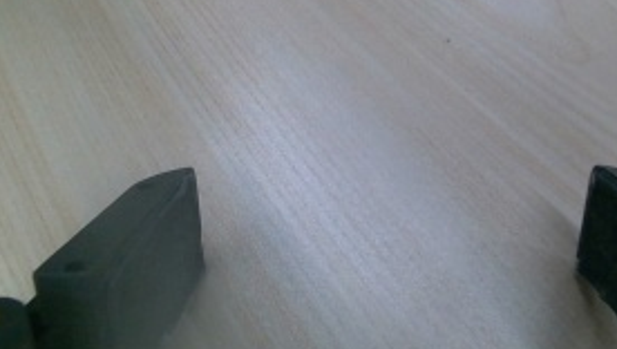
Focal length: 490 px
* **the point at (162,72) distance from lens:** 13.1 cm
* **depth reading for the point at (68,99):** 12.9 cm
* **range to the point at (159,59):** 13.3 cm
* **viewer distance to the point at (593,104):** 11.6 cm
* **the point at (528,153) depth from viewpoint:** 11.1 cm
